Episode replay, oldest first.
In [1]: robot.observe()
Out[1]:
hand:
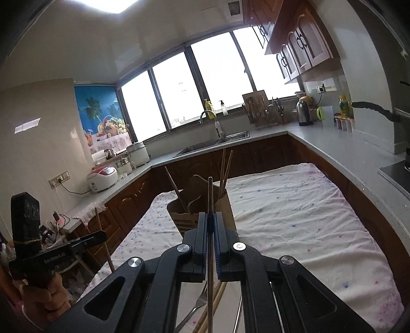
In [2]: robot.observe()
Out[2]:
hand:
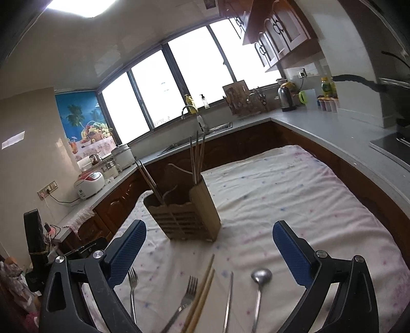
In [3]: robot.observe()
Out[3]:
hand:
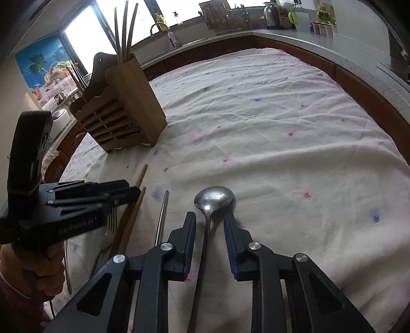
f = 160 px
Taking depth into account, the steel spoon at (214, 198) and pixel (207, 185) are 0.02m apart.
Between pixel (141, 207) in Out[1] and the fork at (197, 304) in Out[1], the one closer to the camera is the fork at (197, 304) in Out[1].
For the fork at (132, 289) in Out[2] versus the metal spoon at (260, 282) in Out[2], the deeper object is the fork.
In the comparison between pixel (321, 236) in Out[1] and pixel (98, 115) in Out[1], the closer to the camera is pixel (321, 236) in Out[1].
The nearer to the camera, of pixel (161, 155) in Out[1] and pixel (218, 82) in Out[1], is pixel (218, 82) in Out[1].
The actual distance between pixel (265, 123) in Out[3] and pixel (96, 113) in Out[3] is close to 0.25m.
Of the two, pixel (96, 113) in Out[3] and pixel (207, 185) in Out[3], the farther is pixel (96, 113) in Out[3].
